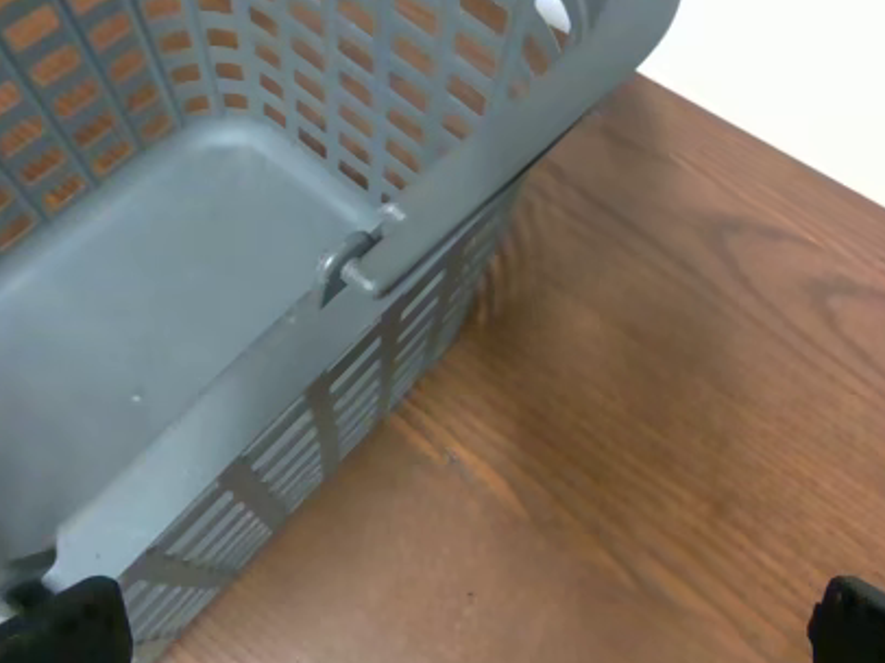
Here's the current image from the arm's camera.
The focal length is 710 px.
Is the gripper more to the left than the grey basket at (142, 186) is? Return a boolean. False
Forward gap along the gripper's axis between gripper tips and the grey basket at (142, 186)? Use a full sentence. To be level with the grey basket at (142, 186), the gripper must still advance 38.6 cm.
